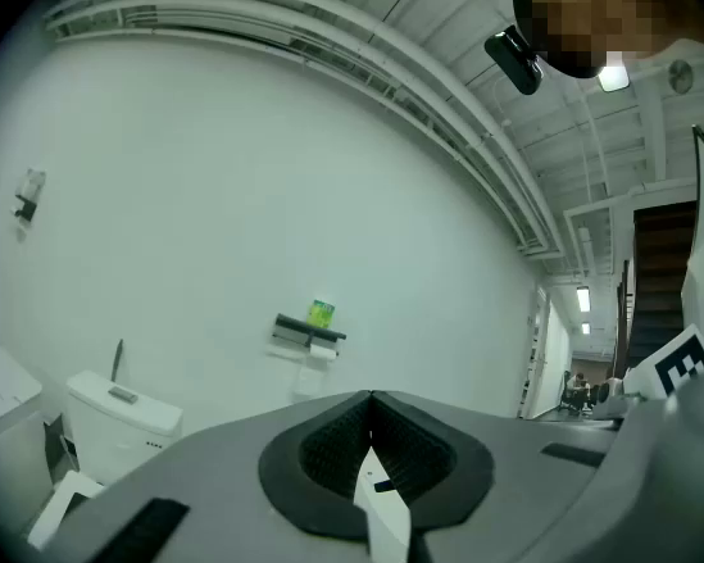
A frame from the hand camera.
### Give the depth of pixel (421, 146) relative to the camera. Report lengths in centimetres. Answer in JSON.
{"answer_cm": 132}

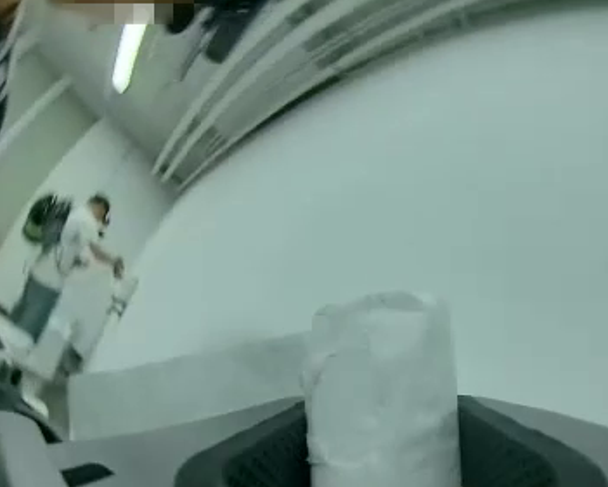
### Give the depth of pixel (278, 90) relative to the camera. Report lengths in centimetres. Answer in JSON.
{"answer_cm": 180}

